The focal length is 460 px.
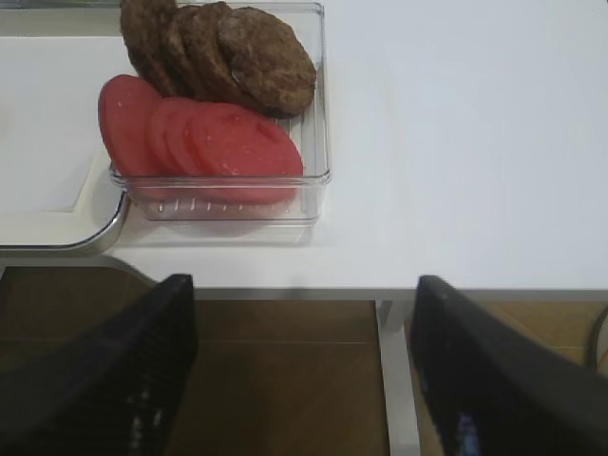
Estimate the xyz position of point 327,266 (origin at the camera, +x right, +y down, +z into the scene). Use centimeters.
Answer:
(1.3, 3.4, 29.7)

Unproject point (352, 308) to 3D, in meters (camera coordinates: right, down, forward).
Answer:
(0.109, 0.224, 1.096)

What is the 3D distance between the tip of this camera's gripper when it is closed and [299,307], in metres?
0.99

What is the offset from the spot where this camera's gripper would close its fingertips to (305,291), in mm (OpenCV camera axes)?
(0, 23, 168)

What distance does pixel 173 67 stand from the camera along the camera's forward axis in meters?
0.33

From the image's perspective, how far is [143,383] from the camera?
8.6cm

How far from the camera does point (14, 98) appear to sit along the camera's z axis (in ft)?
1.24

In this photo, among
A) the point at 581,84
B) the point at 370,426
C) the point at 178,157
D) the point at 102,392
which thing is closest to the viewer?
the point at 102,392

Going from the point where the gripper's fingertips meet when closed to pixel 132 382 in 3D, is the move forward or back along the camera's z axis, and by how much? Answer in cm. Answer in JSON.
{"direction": "back", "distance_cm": 4.2}

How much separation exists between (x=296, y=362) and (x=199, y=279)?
2.642ft

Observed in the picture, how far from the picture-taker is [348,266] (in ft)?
0.98

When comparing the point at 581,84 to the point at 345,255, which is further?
the point at 581,84

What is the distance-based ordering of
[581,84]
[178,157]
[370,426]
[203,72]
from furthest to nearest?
1. [370,426]
2. [581,84]
3. [203,72]
4. [178,157]

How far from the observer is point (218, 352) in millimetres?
1037

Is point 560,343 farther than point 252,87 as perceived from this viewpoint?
Yes

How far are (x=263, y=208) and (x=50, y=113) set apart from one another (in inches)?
7.95

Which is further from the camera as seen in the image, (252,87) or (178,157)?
(252,87)

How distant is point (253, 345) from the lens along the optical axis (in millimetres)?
1052

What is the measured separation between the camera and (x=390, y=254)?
30.4 centimetres

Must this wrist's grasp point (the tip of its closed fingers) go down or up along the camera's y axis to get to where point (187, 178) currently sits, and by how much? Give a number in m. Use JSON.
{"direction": "up", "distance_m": 0.046}

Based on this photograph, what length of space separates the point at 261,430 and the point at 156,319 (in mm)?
958

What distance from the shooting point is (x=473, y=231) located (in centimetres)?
31.6

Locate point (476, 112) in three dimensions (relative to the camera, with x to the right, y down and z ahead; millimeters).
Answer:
(137, -82, 377)

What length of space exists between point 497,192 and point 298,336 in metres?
0.80

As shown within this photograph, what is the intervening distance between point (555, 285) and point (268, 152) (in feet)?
0.67

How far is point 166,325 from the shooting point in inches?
3.84

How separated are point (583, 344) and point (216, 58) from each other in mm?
1095
